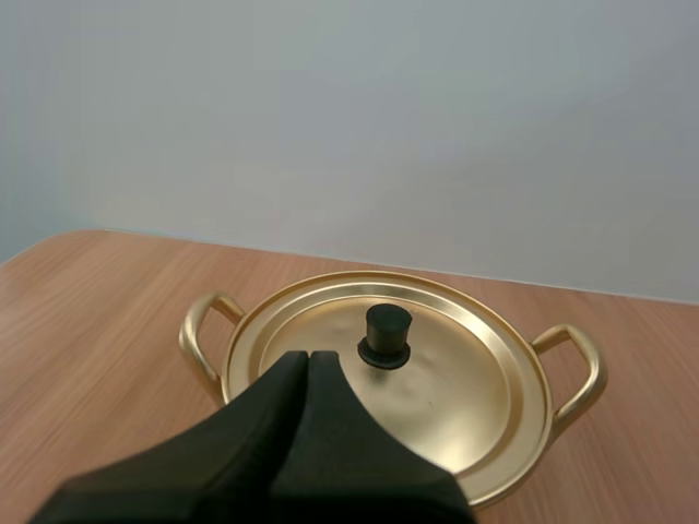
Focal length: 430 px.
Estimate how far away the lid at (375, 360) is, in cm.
22.5
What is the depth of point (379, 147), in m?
0.383
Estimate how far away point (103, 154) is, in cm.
41.5
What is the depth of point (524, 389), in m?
0.218
